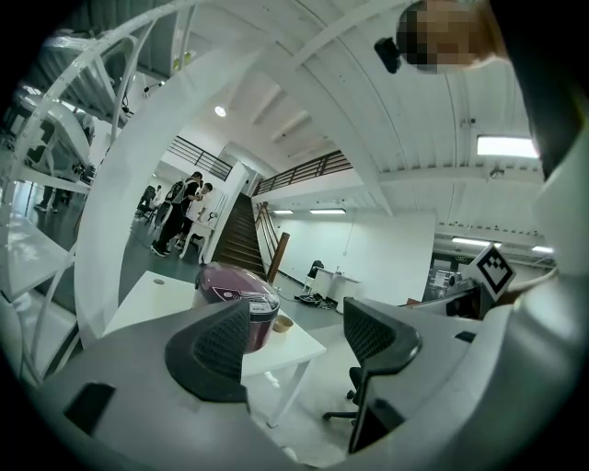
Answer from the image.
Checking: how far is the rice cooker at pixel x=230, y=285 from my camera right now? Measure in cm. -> 35.7 cm
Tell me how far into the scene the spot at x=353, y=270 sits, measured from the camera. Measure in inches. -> 123.6 in
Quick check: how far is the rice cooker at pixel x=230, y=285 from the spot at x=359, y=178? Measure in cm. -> 269.4 cm
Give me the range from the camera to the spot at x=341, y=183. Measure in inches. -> 105.7 in
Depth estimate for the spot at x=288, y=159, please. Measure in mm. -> 7706 mm
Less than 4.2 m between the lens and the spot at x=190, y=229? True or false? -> true
